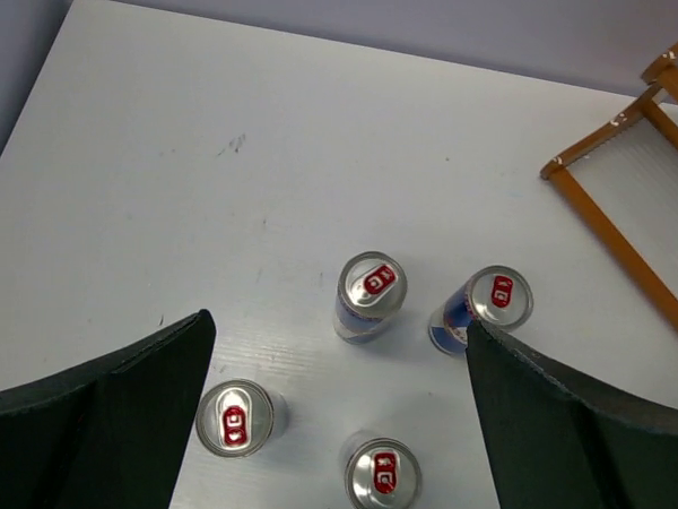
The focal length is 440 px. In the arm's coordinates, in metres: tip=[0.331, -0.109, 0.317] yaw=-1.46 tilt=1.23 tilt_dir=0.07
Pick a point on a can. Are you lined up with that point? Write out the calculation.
Can: at (372, 282)
Spot straight below the gripper: (315, 396)
Error right in the picture ≈ 0.035 m
Error up in the picture ≈ 0.074 m
Picture right, in the arm's axes = (cos(yaw), sin(yaw)) = (cos(-1.46), sin(-1.46)) = (0.111, -0.994)
Picture up, in the arm's axes = (-sin(yaw), cos(yaw)) = (0.994, 0.111)
Move = error right · picture right + error up · picture up = 0.035 · (0.111, -0.994) + 0.074 · (0.994, 0.111) = (0.077, -0.027) m
New position = tip + move = (0.331, -0.109) + (0.077, -0.027) = (0.408, -0.136) m
Length of the move = √(0.077² + (-0.027)²) = 0.082 m
Lined up (within 0.02 m)? 0.082 ≥ 0.02, so no
